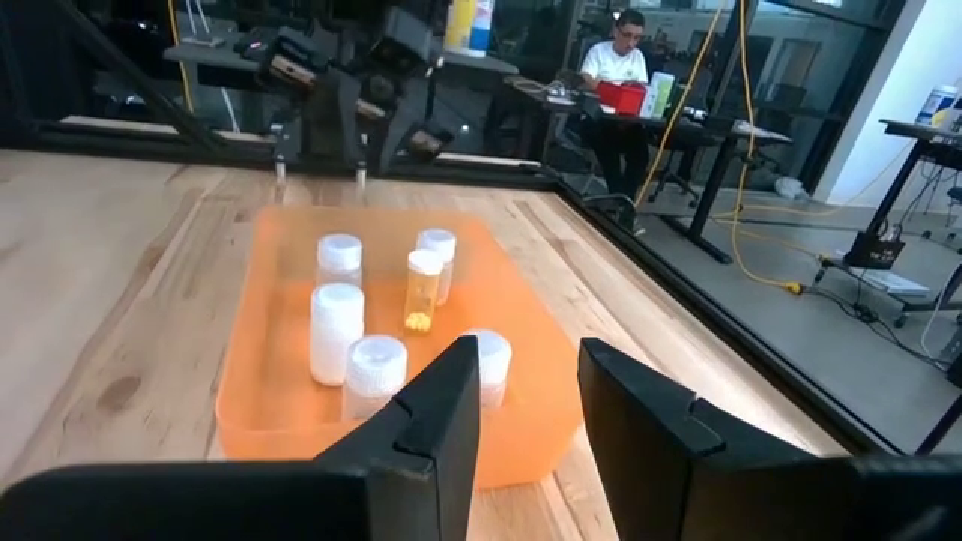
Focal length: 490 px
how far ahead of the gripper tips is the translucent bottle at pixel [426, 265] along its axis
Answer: 25.7 cm.
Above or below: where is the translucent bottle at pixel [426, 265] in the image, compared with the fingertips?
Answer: Above.
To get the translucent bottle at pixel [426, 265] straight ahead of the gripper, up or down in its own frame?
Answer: Down.
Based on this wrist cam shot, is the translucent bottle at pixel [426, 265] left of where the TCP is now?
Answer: Yes.
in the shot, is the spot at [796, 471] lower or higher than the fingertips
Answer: Lower.
